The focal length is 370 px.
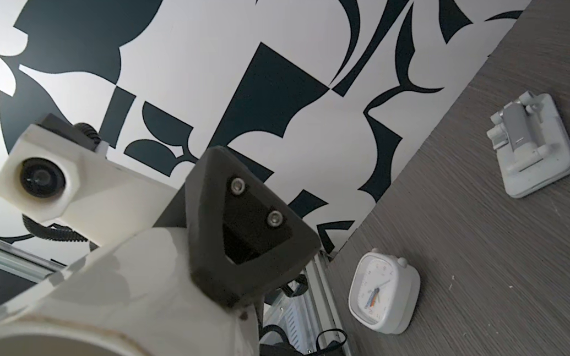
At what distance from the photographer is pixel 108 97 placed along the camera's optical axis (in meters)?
0.582

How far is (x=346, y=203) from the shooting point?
0.737 m

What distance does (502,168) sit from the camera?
1.488ft

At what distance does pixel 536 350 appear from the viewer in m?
0.346

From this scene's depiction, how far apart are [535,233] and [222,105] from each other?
45.2cm

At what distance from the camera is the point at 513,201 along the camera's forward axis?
0.437m

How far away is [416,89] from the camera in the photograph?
66.5cm

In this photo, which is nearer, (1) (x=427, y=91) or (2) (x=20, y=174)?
(2) (x=20, y=174)

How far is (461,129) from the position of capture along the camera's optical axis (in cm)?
56.0

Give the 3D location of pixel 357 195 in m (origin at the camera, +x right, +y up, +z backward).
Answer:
(0.133, -0.036, -0.733)

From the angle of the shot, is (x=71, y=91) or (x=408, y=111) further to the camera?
(x=408, y=111)

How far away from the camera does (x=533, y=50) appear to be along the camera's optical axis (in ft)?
1.687

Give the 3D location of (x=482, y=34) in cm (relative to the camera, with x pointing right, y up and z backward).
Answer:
(30.7, 20.8, -64.4)

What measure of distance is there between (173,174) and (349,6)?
0.382 meters

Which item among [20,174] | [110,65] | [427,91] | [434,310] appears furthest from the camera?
[427,91]

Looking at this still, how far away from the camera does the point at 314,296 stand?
0.679 m

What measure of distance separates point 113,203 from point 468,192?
0.448 meters

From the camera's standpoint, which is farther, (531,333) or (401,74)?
(401,74)

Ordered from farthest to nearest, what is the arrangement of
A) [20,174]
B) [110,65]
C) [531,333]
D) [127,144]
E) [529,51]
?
[127,144], [110,65], [529,51], [531,333], [20,174]

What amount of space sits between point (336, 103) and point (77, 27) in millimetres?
416

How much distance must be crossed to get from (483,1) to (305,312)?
1.813 ft

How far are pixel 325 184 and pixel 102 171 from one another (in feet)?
1.844

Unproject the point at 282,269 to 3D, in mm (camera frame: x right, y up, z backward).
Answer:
(-2, -32, -135)
